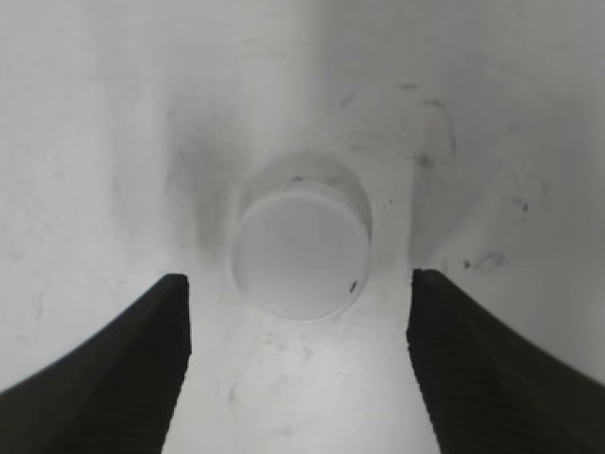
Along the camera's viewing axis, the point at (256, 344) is 13.9 cm out.
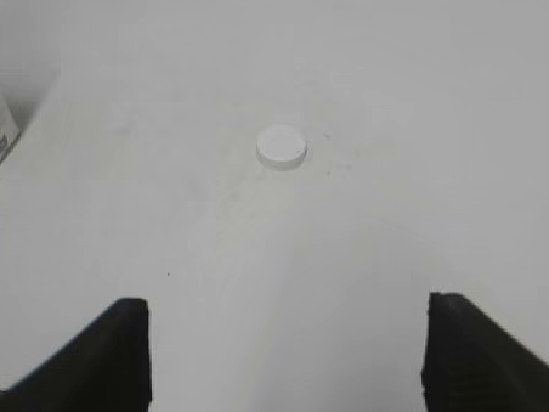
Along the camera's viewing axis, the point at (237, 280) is 39.1 cm out.
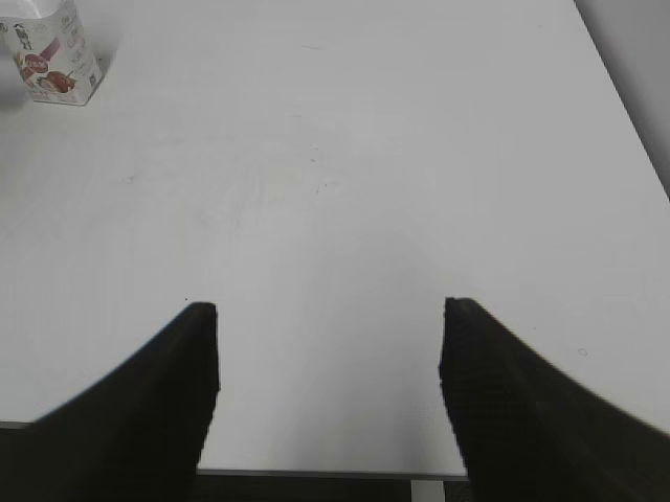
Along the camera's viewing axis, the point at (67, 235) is 41.2 cm out.
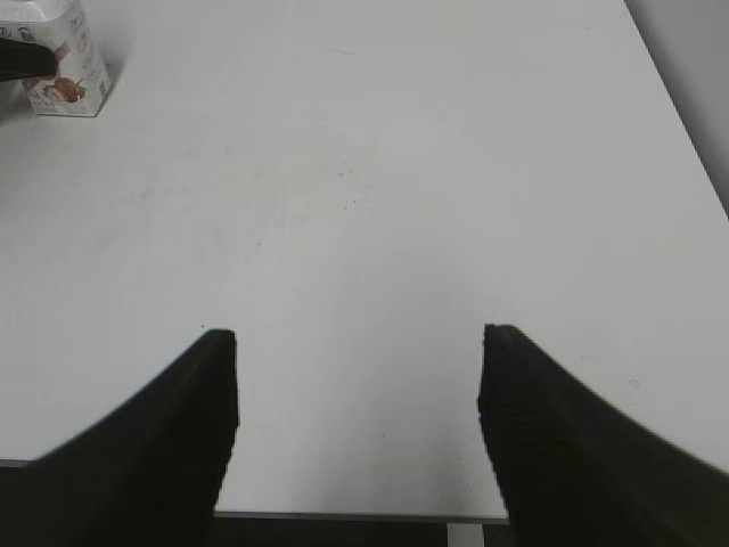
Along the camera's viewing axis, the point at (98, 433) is 8.0 cm out.
